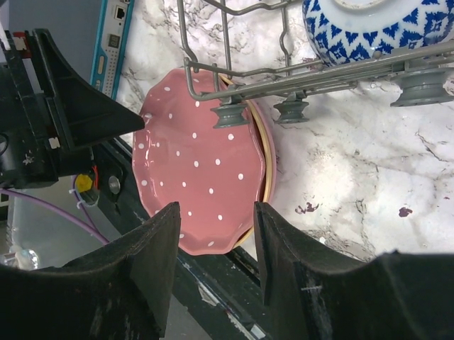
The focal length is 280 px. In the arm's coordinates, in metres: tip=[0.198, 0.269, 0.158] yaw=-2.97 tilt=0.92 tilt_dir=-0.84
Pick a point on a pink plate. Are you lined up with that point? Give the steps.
Pink plate: pixel (188, 162)
Where the gripper would land, going straight down: (311, 175)
Error right in the picture ≈ -0.130 m
Error up in the picture ≈ 0.010 m
Picture right, in the arm's axes = (cos(yaw), sin(yaw)) = (cos(-2.97), sin(-2.97)) = (-0.985, -0.171)
Picture up, in the arm's axes = (-sin(yaw), cos(yaw)) = (0.171, -0.985)
Move = error right * picture right + error up * picture up = -0.130 * (-0.985, -0.171) + 0.010 * (0.171, -0.985) = (0.130, 0.012) m
New position = tip + move = (0.198, 0.269) + (0.130, 0.012) = (0.328, 0.281) m
Length of the move = sqrt(0.130^2 + 0.012^2) = 0.131 m
Lined up (within 0.02 m)? 0.131 >= 0.02, so no
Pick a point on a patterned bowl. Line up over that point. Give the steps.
Patterned bowl: pixel (347, 30)
Where the gripper would land, going straight down: (311, 175)
Error right in the picture ≈ 0.043 m
Error up in the picture ≈ 0.106 m
Picture right, in the arm's axes = (cos(yaw), sin(yaw)) = (cos(-2.97), sin(-2.97)) = (-0.985, -0.171)
Picture up, in the arm's axes = (-sin(yaw), cos(yaw)) = (0.171, -0.985)
Move = error right * picture right + error up * picture up = 0.043 * (-0.985, -0.171) + 0.106 * (0.171, -0.985) = (-0.024, -0.112) m
New position = tip + move = (0.198, 0.269) + (-0.024, -0.112) = (0.174, 0.157) m
Length of the move = sqrt((-0.024)^2 + (-0.112)^2) = 0.115 m
Lined up before the move (within 0.02 m)? 0.115 >= 0.02, so no
